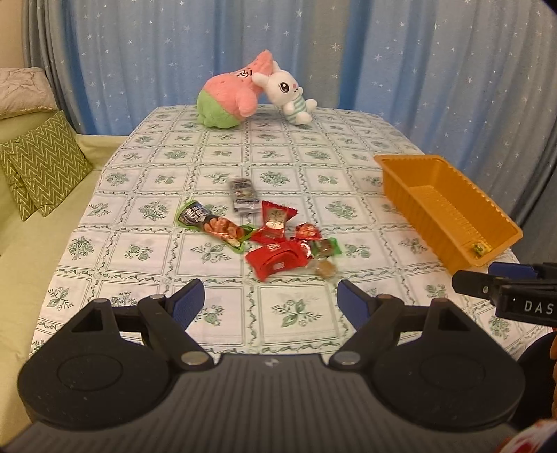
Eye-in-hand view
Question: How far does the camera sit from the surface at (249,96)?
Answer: About 54.1 cm.

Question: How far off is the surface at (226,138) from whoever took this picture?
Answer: About 56.6 cm.

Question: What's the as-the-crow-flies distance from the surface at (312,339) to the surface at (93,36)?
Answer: About 138.1 cm.

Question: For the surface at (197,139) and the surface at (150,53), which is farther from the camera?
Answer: The surface at (150,53).

